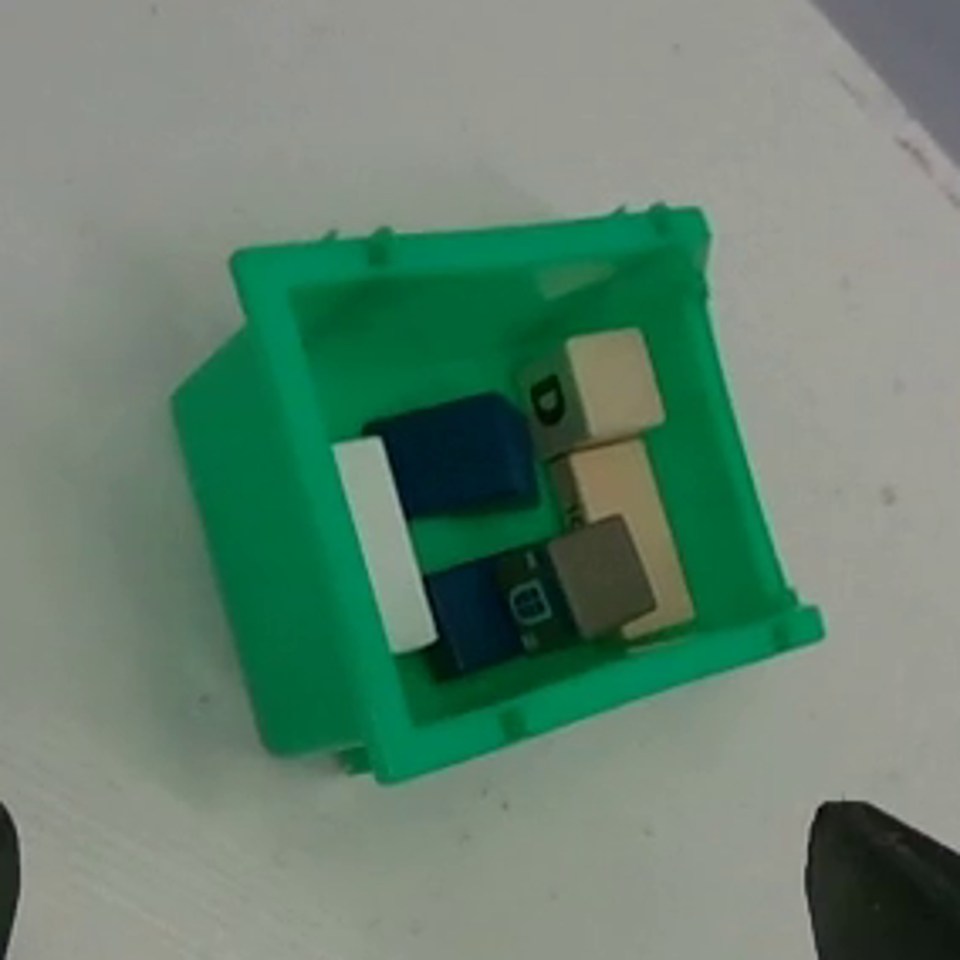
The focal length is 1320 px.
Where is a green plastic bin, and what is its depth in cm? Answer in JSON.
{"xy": [376, 326], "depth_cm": 33.7}
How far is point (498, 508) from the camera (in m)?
0.377
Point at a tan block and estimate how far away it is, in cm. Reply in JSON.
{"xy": [589, 393], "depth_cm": 37.4}
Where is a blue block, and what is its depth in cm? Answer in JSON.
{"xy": [461, 454], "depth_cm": 36.1}
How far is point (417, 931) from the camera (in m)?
0.366
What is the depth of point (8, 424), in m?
0.329
